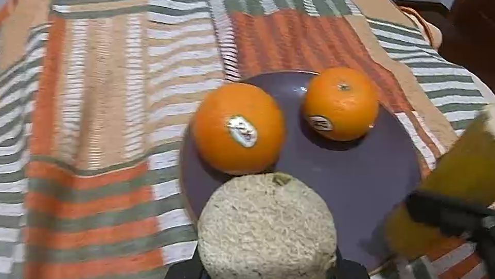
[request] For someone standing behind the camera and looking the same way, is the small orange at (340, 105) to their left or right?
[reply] right
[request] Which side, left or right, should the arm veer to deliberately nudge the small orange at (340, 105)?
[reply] right
